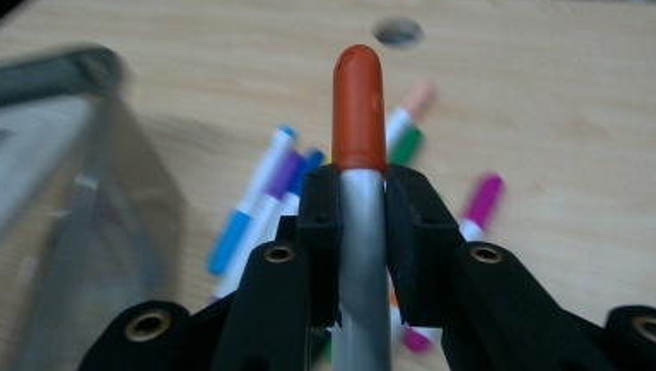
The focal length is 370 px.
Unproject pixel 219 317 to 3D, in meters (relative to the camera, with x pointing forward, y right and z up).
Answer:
(0.067, -0.020, -0.024)

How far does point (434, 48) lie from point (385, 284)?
336mm

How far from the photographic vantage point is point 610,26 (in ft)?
1.163

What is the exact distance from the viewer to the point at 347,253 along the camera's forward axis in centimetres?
8.9

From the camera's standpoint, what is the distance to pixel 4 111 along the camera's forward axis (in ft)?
0.804

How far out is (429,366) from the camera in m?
0.218

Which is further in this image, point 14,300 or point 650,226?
point 14,300

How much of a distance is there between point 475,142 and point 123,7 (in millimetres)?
494

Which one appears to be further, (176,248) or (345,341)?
(176,248)

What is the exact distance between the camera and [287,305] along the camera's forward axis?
60 mm

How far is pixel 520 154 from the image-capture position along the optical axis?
28.9 cm

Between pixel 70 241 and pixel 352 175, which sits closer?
pixel 352 175

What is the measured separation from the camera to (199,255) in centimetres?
27.7

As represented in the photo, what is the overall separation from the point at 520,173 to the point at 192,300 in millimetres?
256

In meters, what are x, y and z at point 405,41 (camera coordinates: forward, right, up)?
(0.380, 0.080, 0.148)

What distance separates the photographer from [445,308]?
0.076m

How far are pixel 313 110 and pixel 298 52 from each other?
0.090 meters
